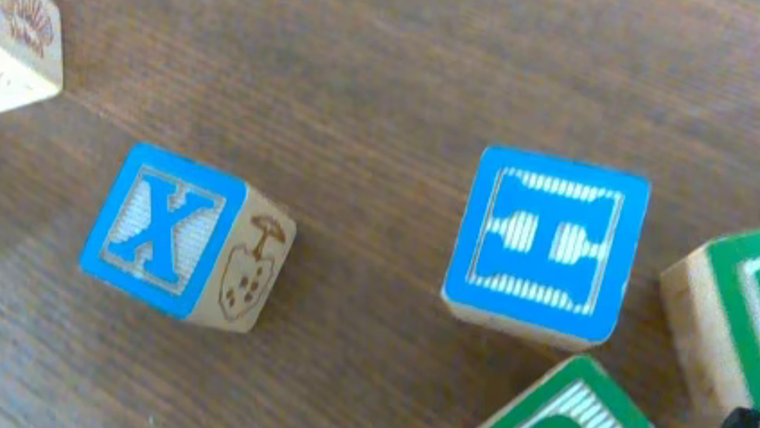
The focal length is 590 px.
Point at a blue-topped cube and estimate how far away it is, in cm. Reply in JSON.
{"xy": [538, 277], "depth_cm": 10.1}
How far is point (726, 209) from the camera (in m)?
0.125
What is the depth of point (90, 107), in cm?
16.8
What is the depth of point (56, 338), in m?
0.156
